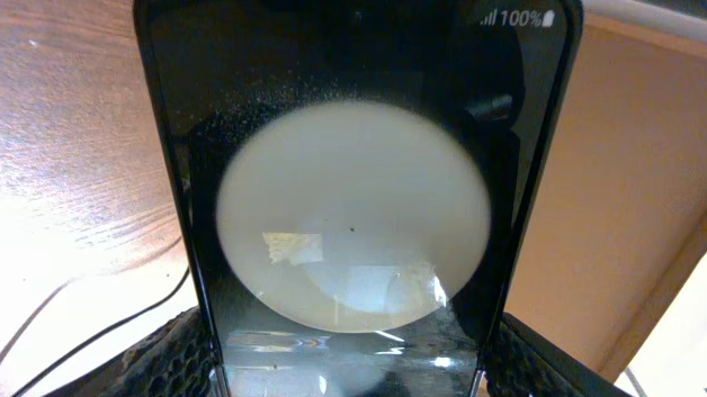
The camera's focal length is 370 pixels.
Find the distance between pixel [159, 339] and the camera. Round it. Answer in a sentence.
The picture puts pixel [159, 339] at a depth of 7 centimeters.
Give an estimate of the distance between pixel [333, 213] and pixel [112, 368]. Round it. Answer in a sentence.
Measured point to point, pixel [333, 213] and pixel [112, 368] are 5 centimeters apart.
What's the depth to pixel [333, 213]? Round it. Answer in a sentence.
Along the camera's viewing axis, pixel [333, 213] is 7 centimeters out.
